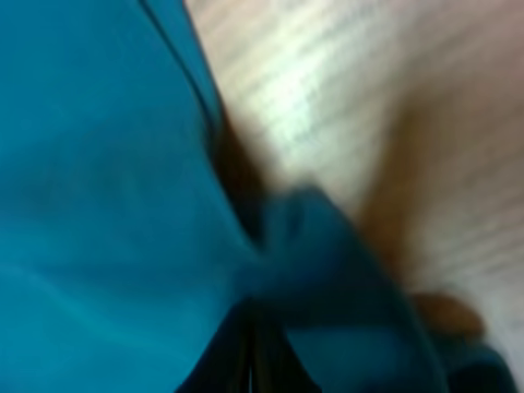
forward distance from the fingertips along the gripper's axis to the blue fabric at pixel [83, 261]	0.040 m
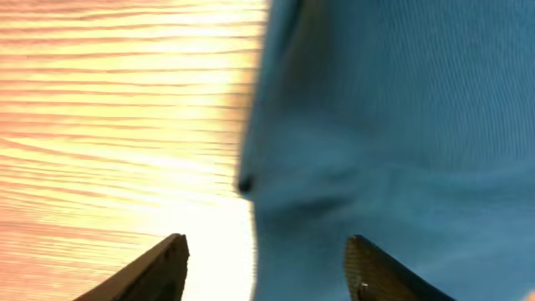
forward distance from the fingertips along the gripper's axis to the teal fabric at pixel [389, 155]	0.100 m
